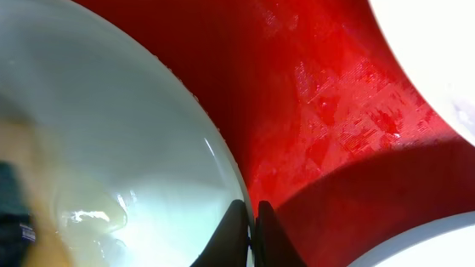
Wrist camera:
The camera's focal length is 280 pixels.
Measured against the claw, the white plate at (77, 78) lies left.
Measured along the approach axis, the fingertips are short of the white plate at (77, 78) by 31 millimetres.
To face the white plate at (77, 78) head-on, the arm should shift in its camera frame up.
